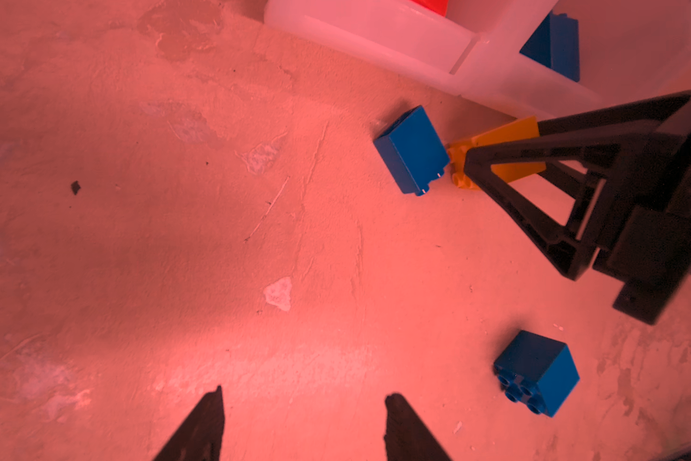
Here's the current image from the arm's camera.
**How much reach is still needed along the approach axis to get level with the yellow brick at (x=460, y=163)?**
~13.5 centimeters.

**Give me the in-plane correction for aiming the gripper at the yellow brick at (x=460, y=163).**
Right: 10.0 centimeters; up: 3.5 centimeters.

